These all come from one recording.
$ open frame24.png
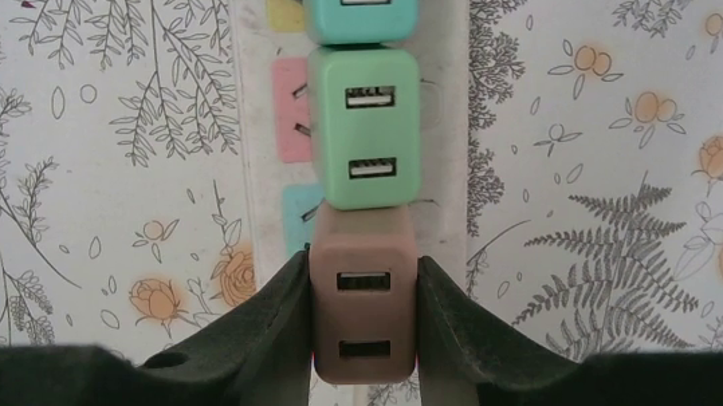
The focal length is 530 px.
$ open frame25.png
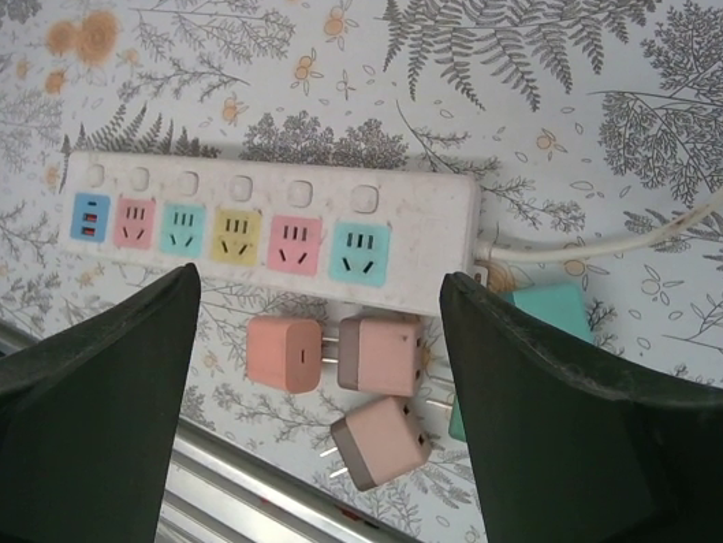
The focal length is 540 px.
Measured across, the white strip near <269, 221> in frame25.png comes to 76 millimetres.
